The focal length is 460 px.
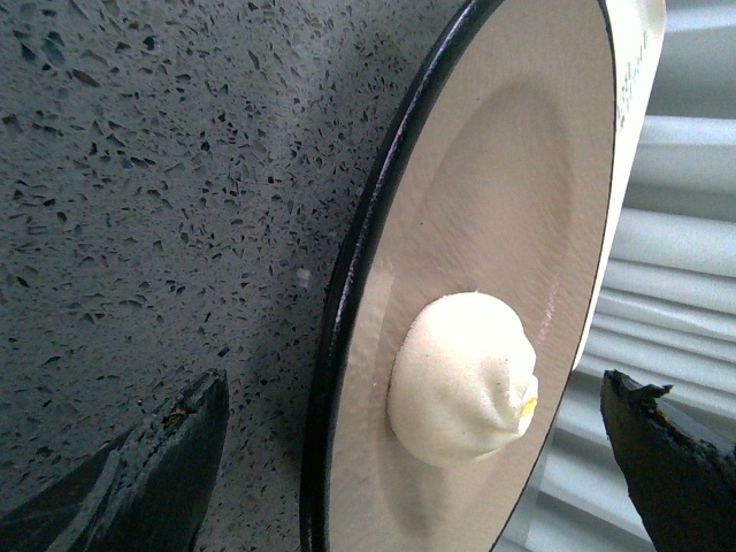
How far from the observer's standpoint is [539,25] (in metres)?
0.122

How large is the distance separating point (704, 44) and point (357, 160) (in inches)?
22.21

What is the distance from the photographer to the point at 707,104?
0.525m

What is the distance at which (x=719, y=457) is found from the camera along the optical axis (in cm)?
7.2

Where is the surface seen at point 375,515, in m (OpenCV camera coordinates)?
(0.002, 0.064, 0.125)

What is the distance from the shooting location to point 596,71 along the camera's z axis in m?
0.172

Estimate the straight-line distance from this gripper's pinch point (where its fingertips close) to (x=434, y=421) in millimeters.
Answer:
35

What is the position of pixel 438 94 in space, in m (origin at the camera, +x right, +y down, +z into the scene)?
(0.012, -0.032, 0.078)

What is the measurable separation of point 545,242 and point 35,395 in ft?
0.699

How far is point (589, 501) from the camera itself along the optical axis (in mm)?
580

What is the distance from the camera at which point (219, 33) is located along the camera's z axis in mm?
97

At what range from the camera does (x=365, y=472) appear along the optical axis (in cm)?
11.2

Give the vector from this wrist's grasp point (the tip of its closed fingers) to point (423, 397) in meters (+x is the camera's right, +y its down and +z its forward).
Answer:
(0.008, 0.010, 0.030)

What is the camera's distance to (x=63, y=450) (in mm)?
89

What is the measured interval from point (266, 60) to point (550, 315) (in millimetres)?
193

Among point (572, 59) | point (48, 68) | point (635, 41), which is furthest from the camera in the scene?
point (635, 41)

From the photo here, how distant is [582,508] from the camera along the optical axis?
1.957ft

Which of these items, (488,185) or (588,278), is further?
(588,278)

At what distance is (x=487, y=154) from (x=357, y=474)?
0.117 metres

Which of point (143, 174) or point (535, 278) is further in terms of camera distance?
point (535, 278)

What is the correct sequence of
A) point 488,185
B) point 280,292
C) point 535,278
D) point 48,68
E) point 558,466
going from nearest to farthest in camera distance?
point 48,68
point 280,292
point 488,185
point 535,278
point 558,466

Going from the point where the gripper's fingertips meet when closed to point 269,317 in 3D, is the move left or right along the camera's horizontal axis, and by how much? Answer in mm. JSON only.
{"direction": "left", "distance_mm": 35}

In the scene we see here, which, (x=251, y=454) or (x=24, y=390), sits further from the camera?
(x=251, y=454)

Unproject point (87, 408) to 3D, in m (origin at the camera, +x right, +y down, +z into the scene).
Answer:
(-0.056, 0.026, 0.091)

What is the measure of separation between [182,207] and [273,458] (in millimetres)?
83

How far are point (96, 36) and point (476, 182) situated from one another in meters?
0.124

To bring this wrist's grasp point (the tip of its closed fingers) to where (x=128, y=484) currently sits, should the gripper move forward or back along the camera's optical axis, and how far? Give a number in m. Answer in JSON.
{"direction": "back", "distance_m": 0.036}
